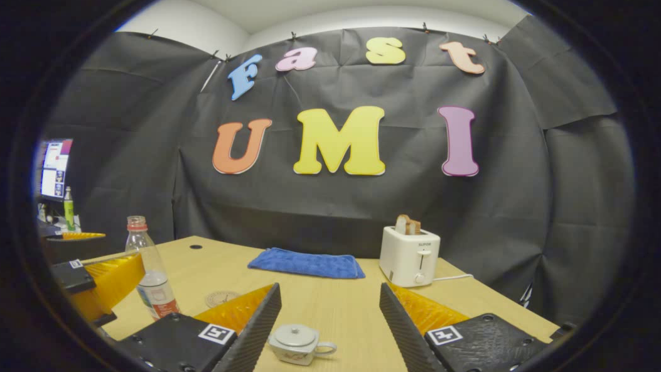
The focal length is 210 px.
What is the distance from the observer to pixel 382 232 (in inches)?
27.11

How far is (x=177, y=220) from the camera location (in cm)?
87.3

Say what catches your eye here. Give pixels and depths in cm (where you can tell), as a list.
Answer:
- small white teapot [297,350]
- coaster [221,298]: 33.5 cm
- bottle [150,274]

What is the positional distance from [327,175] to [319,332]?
59.8cm

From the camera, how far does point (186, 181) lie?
90.4cm

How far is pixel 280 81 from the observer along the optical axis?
34.84 inches

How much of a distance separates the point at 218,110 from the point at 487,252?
1542mm

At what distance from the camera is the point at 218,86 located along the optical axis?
3.298ft

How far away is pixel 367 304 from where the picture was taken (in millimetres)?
381

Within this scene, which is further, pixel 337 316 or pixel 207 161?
pixel 207 161

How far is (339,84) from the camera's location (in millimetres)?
801

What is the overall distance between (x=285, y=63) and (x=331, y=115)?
21.14 inches

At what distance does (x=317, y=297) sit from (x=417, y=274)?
268 millimetres

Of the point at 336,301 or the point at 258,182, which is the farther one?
the point at 258,182

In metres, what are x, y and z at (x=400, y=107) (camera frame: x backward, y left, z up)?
(-0.703, -0.276, 0.357)

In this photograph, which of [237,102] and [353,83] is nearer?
[353,83]

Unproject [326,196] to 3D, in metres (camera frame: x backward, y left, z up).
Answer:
(-0.742, 0.016, -0.046)

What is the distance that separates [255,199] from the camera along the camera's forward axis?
794mm
